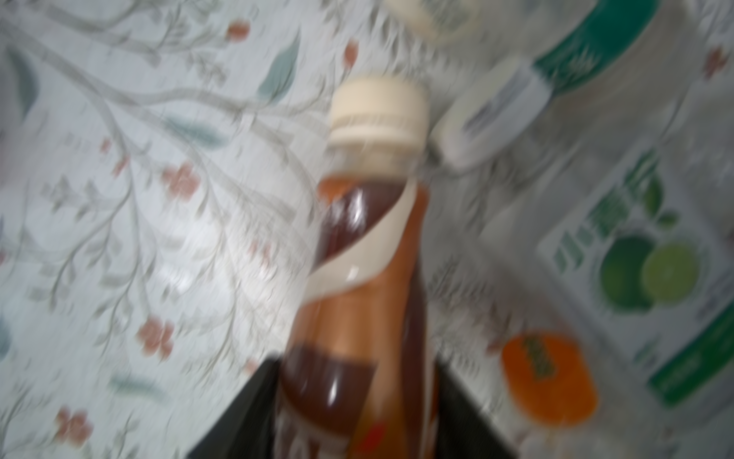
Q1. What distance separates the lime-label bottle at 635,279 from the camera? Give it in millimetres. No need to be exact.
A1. 95 mm

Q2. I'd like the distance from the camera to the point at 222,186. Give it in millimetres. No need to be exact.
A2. 120 mm

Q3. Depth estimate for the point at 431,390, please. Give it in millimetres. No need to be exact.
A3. 73 mm

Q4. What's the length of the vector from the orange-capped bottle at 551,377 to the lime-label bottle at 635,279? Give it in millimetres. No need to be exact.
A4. 46 mm

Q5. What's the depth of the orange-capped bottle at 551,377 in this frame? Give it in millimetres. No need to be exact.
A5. 98 mm

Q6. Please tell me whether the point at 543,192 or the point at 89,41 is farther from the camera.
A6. the point at 89,41

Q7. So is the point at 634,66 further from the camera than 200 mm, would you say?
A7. no

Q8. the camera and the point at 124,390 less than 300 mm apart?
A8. yes

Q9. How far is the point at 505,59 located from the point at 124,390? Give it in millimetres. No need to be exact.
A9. 217 mm

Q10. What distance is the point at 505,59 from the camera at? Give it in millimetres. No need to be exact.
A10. 86 mm

